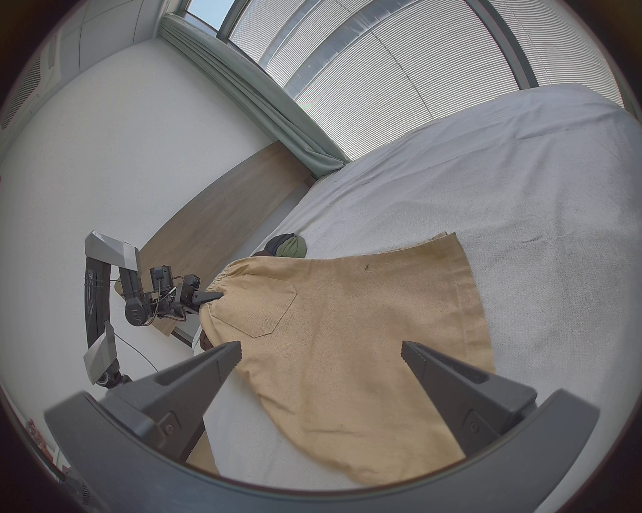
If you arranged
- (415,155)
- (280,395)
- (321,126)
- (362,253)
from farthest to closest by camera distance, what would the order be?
1. (321,126)
2. (415,155)
3. (362,253)
4. (280,395)

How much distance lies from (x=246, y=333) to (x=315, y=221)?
1.527ft

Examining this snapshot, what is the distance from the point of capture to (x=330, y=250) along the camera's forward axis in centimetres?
40.4

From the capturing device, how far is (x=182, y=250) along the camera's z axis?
0.768m

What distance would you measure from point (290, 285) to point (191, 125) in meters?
1.380

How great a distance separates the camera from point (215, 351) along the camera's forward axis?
0.073 metres

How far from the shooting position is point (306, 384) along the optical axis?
175 mm

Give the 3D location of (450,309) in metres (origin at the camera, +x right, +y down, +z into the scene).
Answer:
(0.130, 0.052, 0.144)

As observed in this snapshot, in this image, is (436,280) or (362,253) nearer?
(436,280)

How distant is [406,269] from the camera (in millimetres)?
209

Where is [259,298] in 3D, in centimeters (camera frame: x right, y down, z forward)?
(-10.8, 7.5, 29.6)

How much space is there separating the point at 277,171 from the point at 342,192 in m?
0.789

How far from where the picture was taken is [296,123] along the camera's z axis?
1.028 meters

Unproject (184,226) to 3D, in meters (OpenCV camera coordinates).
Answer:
(-0.738, -0.167, 0.788)

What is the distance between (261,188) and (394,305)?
1.152 m

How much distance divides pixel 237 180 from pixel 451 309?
1215 millimetres

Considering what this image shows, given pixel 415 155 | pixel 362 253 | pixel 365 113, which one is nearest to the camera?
pixel 362 253

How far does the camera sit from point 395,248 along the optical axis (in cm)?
26.2

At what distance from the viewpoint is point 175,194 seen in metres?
0.786

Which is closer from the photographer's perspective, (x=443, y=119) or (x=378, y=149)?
(x=443, y=119)

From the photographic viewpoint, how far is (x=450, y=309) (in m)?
0.143

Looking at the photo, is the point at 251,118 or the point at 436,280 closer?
the point at 436,280

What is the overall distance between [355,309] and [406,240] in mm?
135
